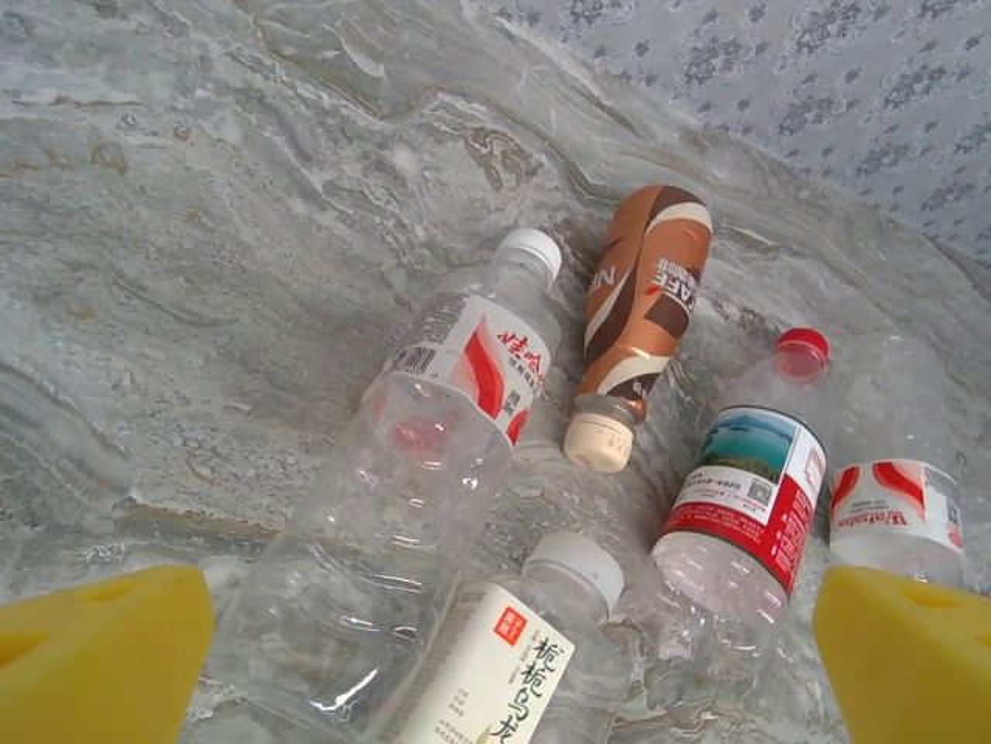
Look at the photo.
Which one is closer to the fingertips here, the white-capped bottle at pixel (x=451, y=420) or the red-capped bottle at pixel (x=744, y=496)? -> the white-capped bottle
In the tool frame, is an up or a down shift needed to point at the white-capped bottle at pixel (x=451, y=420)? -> down
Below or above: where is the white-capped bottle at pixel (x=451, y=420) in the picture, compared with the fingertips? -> above
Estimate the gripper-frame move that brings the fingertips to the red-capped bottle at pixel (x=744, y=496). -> right by 11.0 cm, down by 10.4 cm and forward by 16.5 cm
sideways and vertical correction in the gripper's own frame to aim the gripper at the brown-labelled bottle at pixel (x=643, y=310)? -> right by 6.7 cm and down by 3.3 cm
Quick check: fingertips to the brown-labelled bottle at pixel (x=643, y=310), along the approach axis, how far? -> approx. 22.5 cm
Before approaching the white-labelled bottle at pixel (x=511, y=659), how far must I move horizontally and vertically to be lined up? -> right by 0.1 cm and down by 10.6 cm
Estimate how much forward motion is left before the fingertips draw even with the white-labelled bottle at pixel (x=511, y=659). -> approx. 7.6 cm
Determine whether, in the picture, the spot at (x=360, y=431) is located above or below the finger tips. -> above
